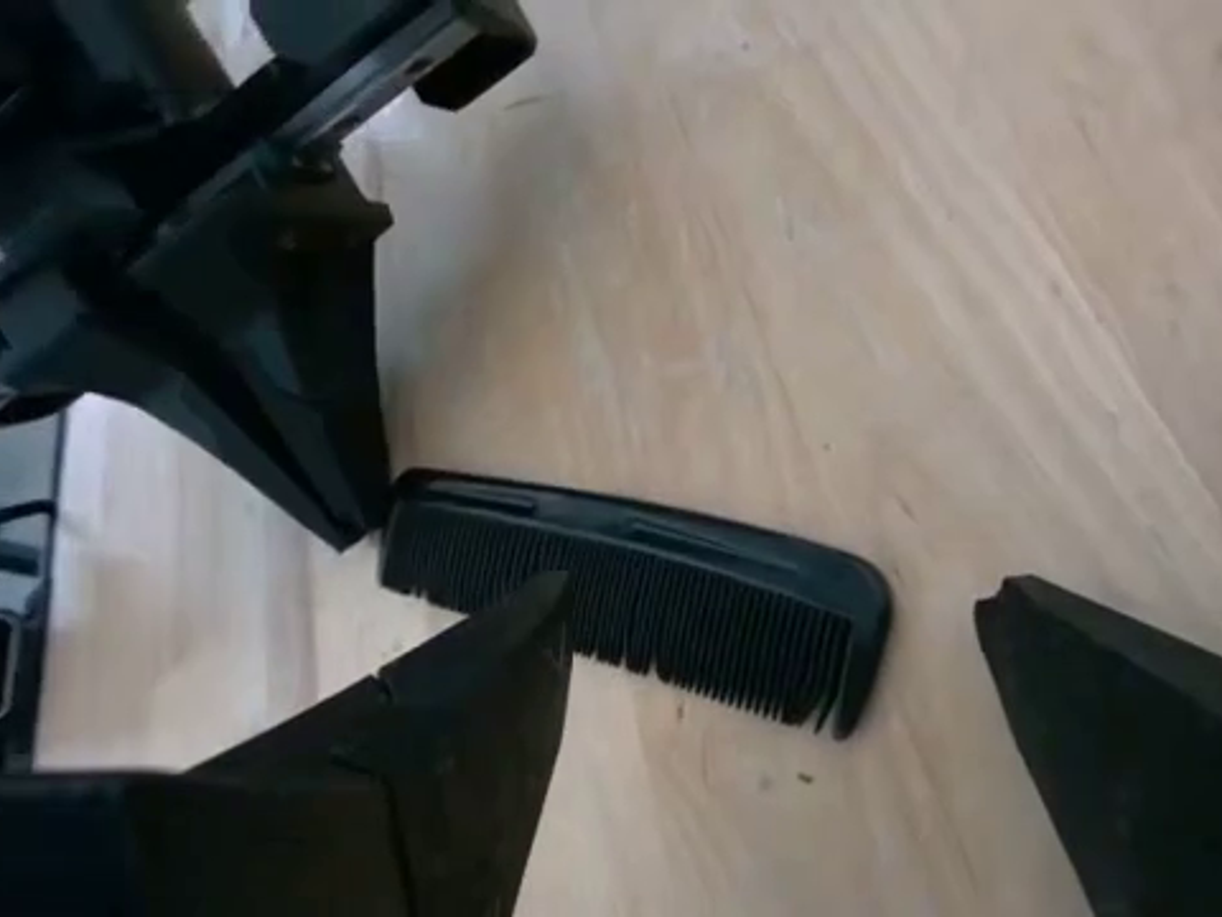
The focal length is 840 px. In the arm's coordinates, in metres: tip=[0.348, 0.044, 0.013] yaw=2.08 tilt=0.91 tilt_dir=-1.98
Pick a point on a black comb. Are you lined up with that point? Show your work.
Black comb: at (726, 607)
Spot straight below the gripper: (839, 622)
Offset right in the picture ~ -0.020 m
Offset up in the picture ~ 0.004 m
Picture right, in the arm's axes = (cos(yaw), sin(yaw)) = (cos(2.08), sin(2.08)) = (-0.487, 0.873)
Picture up, in the arm's axes = (-sin(yaw), cos(yaw)) = (-0.873, -0.487)
Move = offset right * picture right + offset up * picture up = -0.020 * (-0.487, 0.873) + 0.004 * (-0.873, -0.487) = (0.006, -0.019) m
Target = tip + move = (0.348, 0.044) + (0.006, -0.019) = (0.354, 0.025) m
Length of the move = sqrt(0.006**2 + (-0.019)**2) = 0.01992 m
Lined up (within 0.02 m)? 0.01992 < 0.02, so yes
